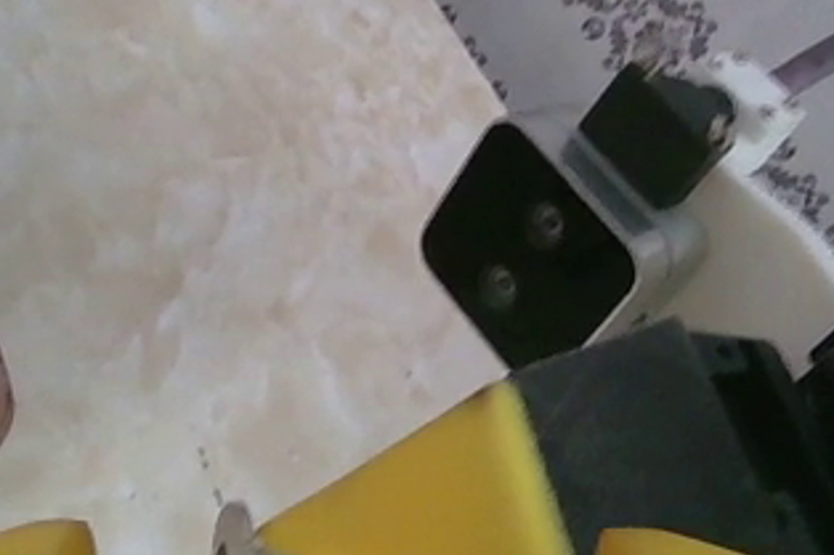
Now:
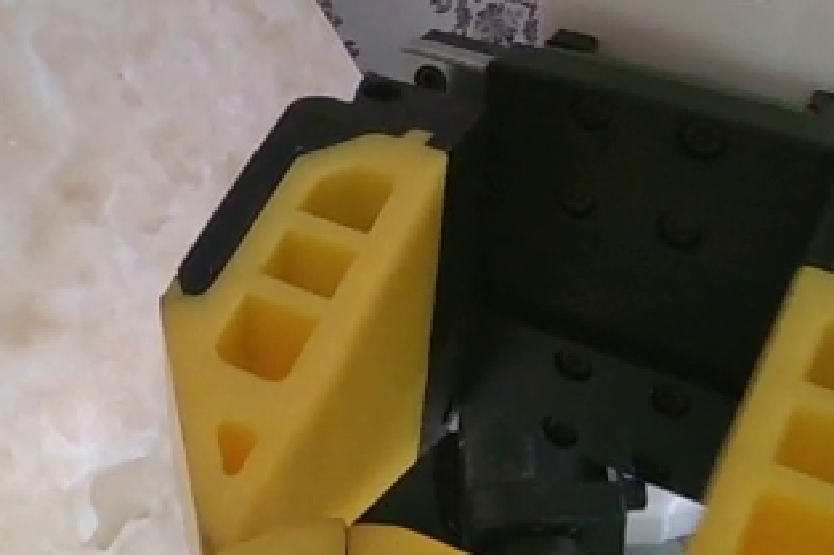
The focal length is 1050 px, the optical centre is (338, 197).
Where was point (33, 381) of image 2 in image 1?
out of view
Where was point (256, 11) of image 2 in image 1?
hidden
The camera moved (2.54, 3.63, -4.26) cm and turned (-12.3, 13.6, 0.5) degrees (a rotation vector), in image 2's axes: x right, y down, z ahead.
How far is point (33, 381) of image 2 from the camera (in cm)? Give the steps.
In image 1: out of view, so can't triangulate
Depth by eye ≈ 39.9 cm
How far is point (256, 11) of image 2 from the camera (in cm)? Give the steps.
In image 1: hidden, so can't triangulate
Depth by eye ≈ 60.9 cm
